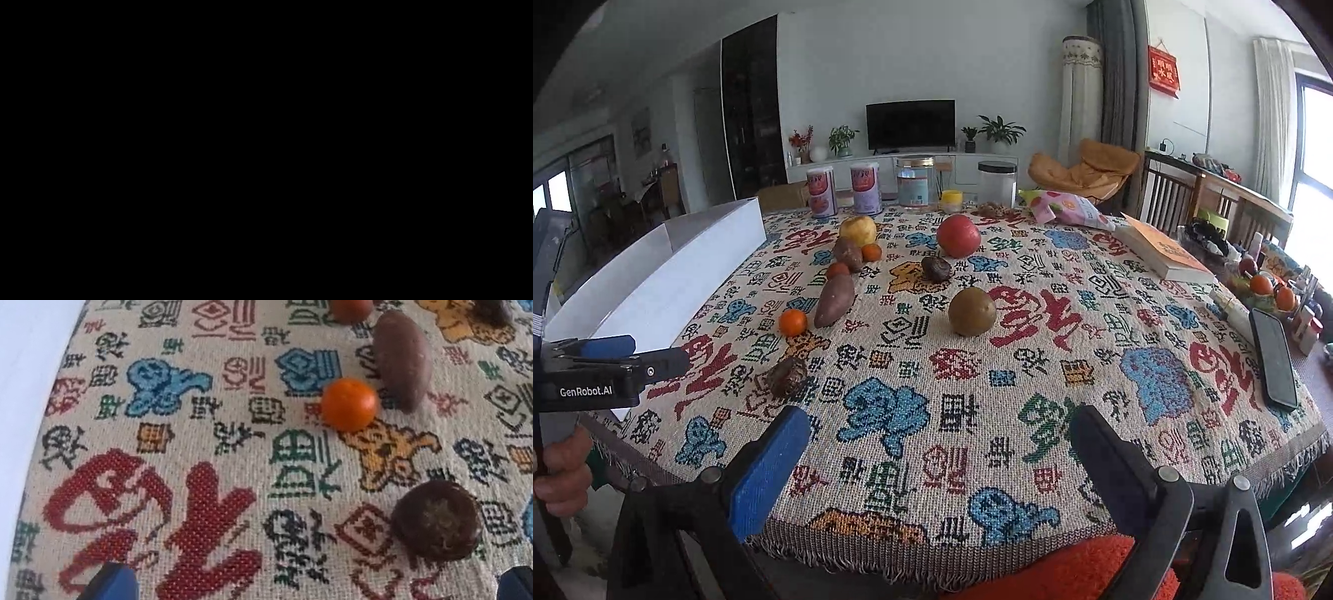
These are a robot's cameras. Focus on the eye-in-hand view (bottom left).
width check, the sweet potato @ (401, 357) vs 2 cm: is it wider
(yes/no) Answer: yes
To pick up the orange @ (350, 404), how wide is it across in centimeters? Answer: about 3.4 cm
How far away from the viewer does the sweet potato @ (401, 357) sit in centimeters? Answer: about 25.7 cm
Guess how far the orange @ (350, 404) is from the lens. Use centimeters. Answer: about 23.9 cm
